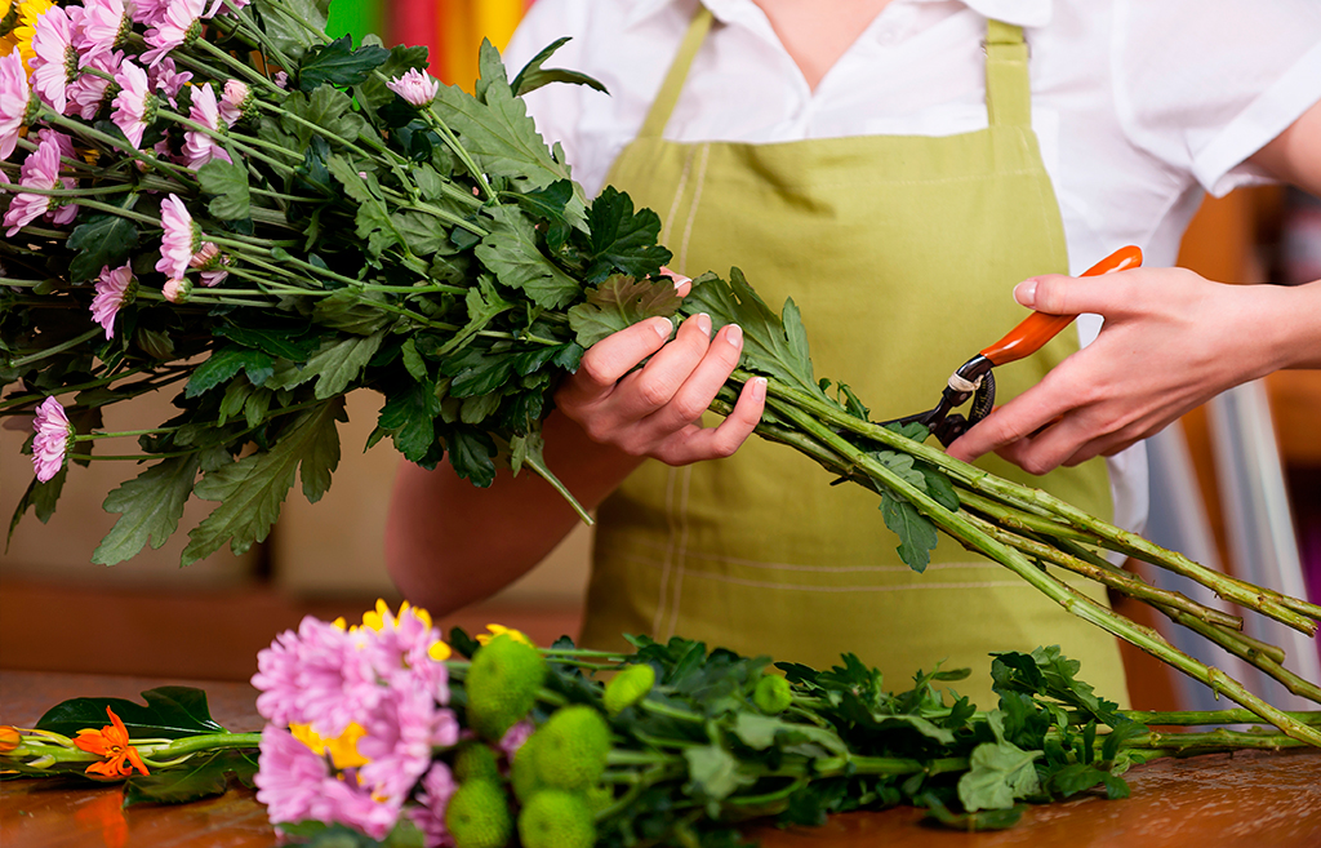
[request] Say whether the pruning shears is located less than 39 cm from the camera that shot this. Return a boolean.
[reply] false
[request] distance from camera to point column 937, row 307?
[reply] Point column 937, row 307 sits about 109.0 cm away.
[request] Does point column 600, row 324 sit beyond the 47 cm mark from the camera? Return a boolean.
[reply] true
[request] What's the distance to point column 867, row 550 from the camera position?
[reply] The camera is 110.4 cm from point column 867, row 550.
[request] Tell me if point column 1101, row 168 is beyond 200 cm from the camera. Return a boolean.
[reply] false
